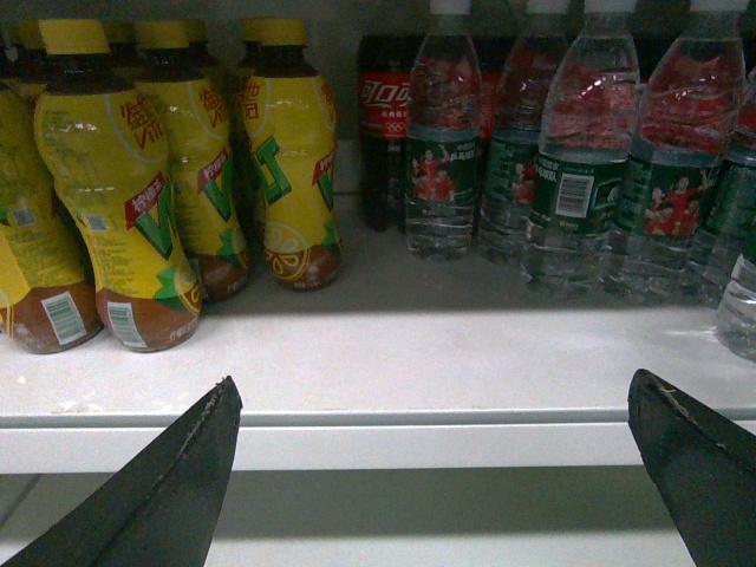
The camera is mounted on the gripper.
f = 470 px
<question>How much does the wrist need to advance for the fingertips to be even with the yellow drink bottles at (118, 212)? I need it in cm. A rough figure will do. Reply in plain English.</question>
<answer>The along-axis distance from the fingertips to the yellow drink bottles at (118, 212) works out to 19 cm.</answer>
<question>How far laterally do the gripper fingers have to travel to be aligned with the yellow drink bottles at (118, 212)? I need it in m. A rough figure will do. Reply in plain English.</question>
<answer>The lateral shift required before the jaws line up with the yellow drink bottles at (118, 212) is 0.17 m left.</answer>
